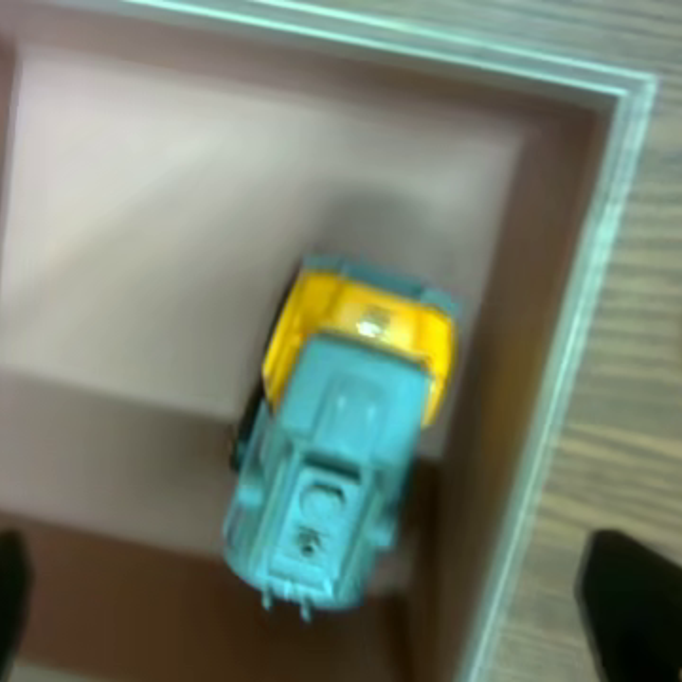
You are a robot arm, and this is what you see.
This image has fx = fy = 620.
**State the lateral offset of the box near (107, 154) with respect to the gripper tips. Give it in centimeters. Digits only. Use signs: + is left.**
7.3

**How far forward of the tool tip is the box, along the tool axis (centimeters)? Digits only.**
17.0

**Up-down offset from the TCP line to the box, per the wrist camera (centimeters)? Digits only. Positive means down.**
-3.8

